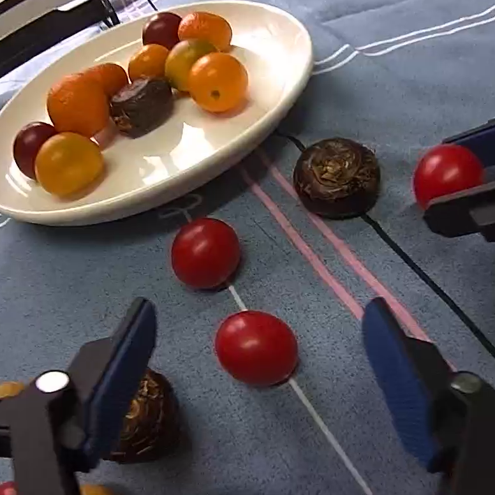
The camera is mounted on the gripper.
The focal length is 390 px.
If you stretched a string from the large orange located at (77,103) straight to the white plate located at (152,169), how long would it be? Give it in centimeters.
6.7 centimeters

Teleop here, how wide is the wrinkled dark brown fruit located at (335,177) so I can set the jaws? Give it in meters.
0.042 meters

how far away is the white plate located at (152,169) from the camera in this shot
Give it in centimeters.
22.6 centimeters

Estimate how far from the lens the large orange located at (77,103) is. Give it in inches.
8.8 inches

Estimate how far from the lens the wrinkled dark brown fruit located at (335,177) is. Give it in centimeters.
17.7 centimeters

